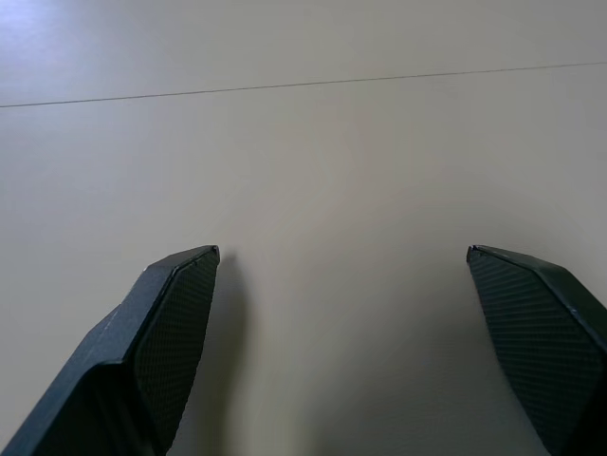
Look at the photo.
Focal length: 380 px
### What is the distance between the camera and the point at [515, 391]? Round it. Tell me briefly.
The z-distance from the camera to the point at [515, 391] is 8cm.

### What is the distance between the camera and the point at [146, 312]? Round it. Tell me briefly.
The z-distance from the camera to the point at [146, 312] is 6cm.

### What is the distance between the camera and the point at [262, 411]? Round it. Tell me briefly.
The z-distance from the camera to the point at [262, 411] is 9cm.

### What is the distance between the camera and the point at [284, 94]? Round it. Tell me briefly.
The z-distance from the camera to the point at [284, 94] is 15cm.

